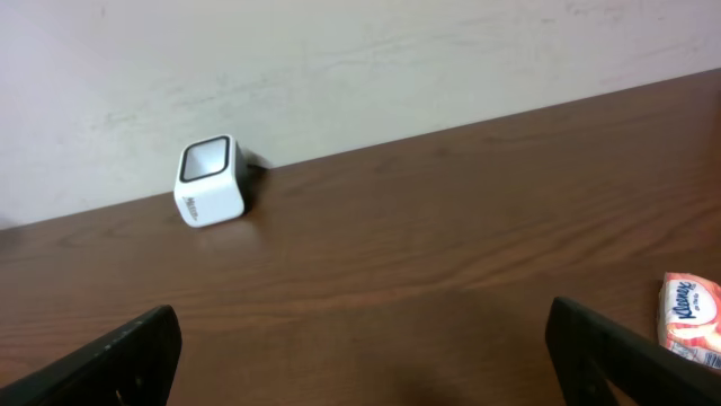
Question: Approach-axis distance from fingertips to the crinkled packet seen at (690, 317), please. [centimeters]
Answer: 10.1

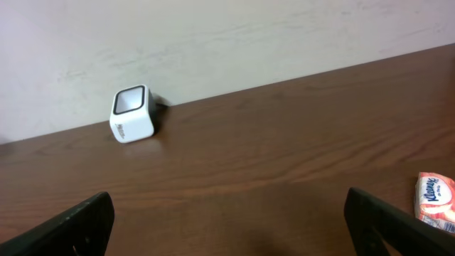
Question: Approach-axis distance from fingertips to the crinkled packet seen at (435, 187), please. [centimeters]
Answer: 11.1

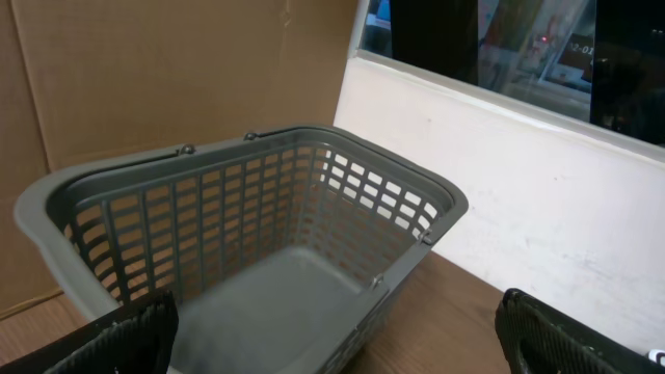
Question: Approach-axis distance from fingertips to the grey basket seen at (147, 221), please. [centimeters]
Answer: 26.0

